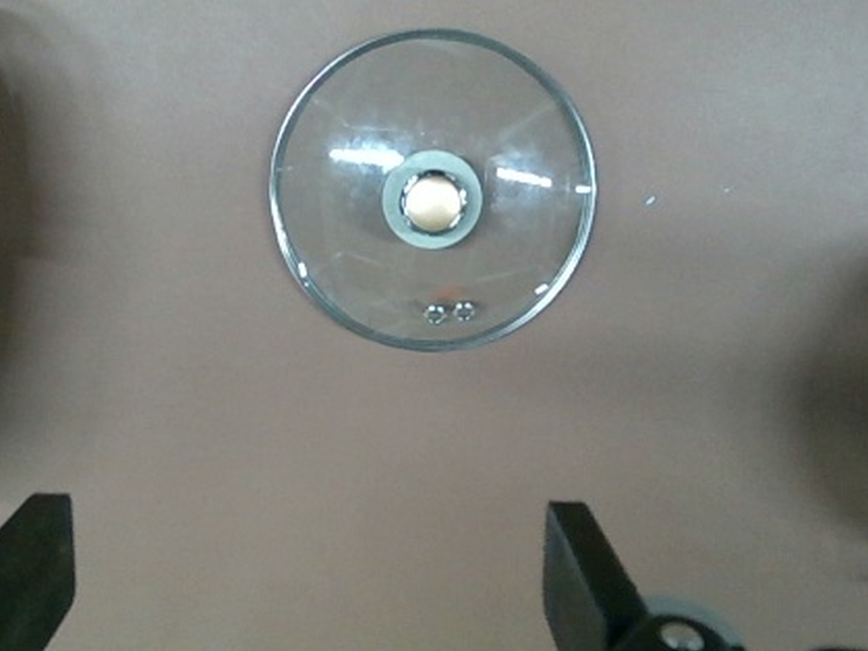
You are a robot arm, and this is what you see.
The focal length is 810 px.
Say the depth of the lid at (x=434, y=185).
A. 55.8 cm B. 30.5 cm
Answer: A. 55.8 cm
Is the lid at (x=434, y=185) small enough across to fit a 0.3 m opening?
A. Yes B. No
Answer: A. Yes
